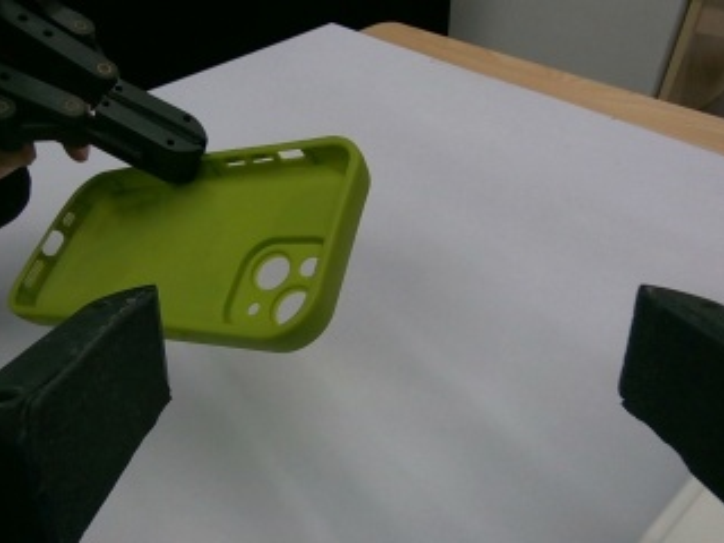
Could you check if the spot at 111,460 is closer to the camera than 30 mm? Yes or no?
no
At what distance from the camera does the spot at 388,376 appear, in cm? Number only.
25.8
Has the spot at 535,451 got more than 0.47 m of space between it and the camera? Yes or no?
no
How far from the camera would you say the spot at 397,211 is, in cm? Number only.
35.8
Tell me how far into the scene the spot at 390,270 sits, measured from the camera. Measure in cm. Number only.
31.5
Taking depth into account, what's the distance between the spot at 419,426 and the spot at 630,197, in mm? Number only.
230
